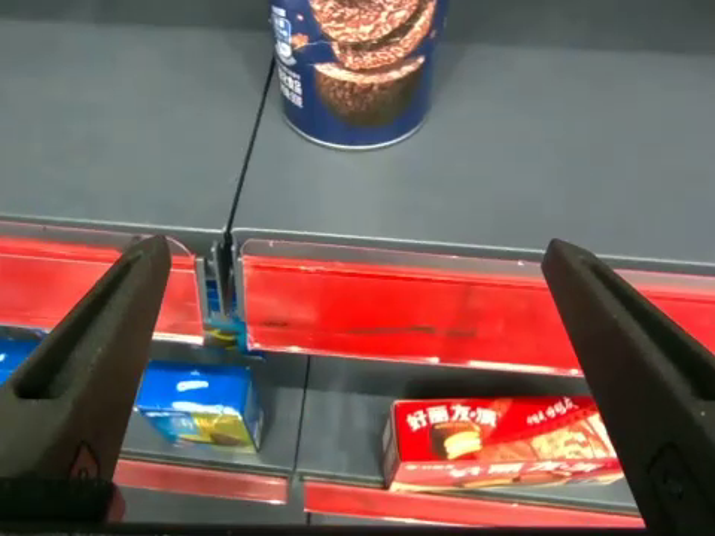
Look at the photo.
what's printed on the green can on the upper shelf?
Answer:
the can is blue, not green, and shows round brown snacks
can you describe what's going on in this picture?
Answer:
the camera is looking down at two levels of dark grey store shelving with red strips along the front edges. a blue can stands on the upper shelf, and blue and red snack packaging sits on the lower one. two dark gripper fingers reach in from the left and right sides.
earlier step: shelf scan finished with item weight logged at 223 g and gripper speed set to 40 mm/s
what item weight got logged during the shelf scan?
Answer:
223 g
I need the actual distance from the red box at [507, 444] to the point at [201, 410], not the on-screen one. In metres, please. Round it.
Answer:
0.28
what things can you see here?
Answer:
a can, snack boxes, shelves, red shelf strips, gripper fingers
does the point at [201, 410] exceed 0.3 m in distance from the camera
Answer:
Yep
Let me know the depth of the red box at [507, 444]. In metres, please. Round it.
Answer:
0.45
